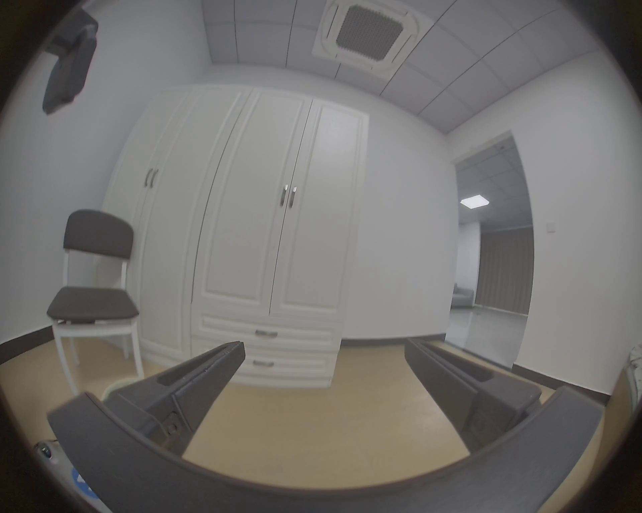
How far are the spot at pixel column 323, row 292 and the spot at pixel column 366, row 145 from each other, in centimeters? Don't use digits.
ninety-one centimetres
How far are the spot at pixel column 328, row 330 and the spot at pixel column 405, row 135 from each other, in centimeters? Don't use digits.
two hundred twenty-four centimetres
How far are the spot at pixel column 333, row 269 and the spot at pixel column 281, row 382 from each other, in centimeters? Don't use digits.
seventy centimetres
How far from the camera would you say the spot at pixel column 281, row 382 is, in centimeters? Don't use digits.
eighty-two centimetres
